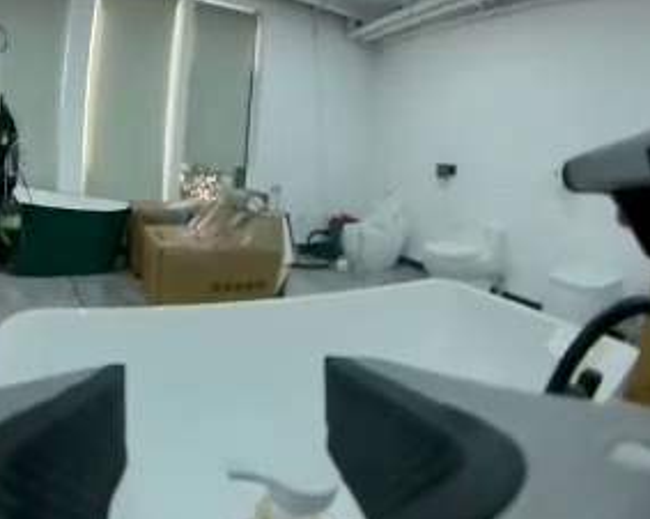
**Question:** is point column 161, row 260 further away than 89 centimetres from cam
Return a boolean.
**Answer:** true

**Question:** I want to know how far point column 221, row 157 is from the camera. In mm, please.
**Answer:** 3144 millimetres

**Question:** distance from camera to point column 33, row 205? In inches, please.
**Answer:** 66.6 inches

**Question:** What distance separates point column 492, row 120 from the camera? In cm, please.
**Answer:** 292.2 centimetres

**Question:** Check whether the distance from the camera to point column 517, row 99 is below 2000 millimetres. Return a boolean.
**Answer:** false

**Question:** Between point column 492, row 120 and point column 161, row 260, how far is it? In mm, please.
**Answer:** 2906 millimetres

